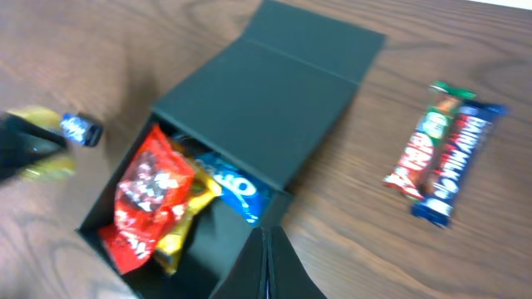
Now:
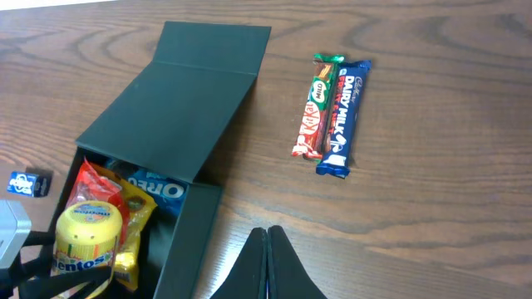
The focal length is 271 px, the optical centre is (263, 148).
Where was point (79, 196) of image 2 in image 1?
[143, 164]
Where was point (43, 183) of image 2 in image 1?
[95, 133]
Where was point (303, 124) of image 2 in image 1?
[407, 155]
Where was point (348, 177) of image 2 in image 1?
[446, 228]
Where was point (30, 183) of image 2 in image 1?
[82, 130]
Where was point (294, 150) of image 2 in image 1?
[389, 181]
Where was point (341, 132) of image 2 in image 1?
[454, 178]
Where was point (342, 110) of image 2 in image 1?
[457, 154]
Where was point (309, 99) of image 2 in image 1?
[421, 130]
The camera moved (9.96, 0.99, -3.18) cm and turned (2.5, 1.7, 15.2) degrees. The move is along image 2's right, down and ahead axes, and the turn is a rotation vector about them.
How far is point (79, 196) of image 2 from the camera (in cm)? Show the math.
Match in image 1: (143, 164)
Lens distortion: small
Without the rotation = (143, 164) rotated by (-2.5, -1.7, -15.2) degrees = (143, 209)
Parallax in x = 143 − 79 = 64 px
Pixels from centre = 143 − 263 = -120 px
Depth = (focal length × move right − pixels from centre × move ahead) / parallax = (271 × 9.96 − (-120) × (-3.18)) / 64 = (2699.16 − 381.6) / 64 = 2317.56 / 64 = 36.2 cm
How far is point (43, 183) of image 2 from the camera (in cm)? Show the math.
Match in image 1: (95, 133)
Lens distortion: small
Without the rotation = (95, 133) rotated by (-2.5, -1.7, -15.2) degrees = (87, 191)
Parallax in x = 87 − 43 = 44 px
Pixels from centre = 87 − 263 = -176 px
Depth = (focal length × move right − pixels from centre × move ahead) / parallax = (271 × 9.96 − (-176) × (-3.18)) / 44 = (2699.16 − 559.68) / 44 = 2139.48 / 44 = 48.6 cm
